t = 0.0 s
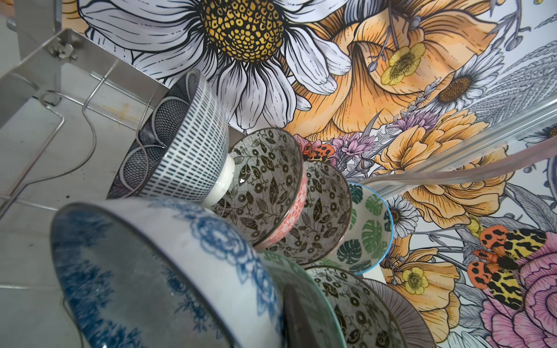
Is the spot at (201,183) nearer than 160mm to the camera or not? Yes.
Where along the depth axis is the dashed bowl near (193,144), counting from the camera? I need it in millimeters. 100
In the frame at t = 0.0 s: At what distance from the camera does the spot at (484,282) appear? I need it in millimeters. 425
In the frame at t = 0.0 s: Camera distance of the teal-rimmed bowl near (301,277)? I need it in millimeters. 118
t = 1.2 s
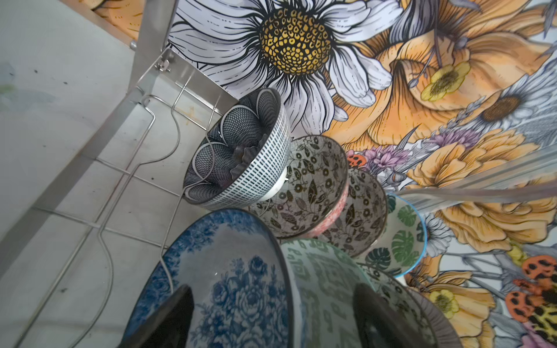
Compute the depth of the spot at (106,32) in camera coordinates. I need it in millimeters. 236
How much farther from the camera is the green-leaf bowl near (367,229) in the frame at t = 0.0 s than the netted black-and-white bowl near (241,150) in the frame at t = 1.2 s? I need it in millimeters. 75
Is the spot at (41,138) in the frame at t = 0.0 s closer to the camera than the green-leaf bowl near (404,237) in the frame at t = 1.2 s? Yes.
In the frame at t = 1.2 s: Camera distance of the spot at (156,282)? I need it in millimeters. 132
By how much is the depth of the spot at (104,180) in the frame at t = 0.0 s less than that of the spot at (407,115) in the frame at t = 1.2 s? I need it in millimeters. 192
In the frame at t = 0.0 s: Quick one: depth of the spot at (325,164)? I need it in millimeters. 228
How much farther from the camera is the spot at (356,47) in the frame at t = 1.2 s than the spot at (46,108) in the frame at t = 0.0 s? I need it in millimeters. 129
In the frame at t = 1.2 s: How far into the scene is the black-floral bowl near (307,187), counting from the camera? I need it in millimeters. 251
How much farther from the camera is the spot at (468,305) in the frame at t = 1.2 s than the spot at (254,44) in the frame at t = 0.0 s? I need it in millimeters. 189
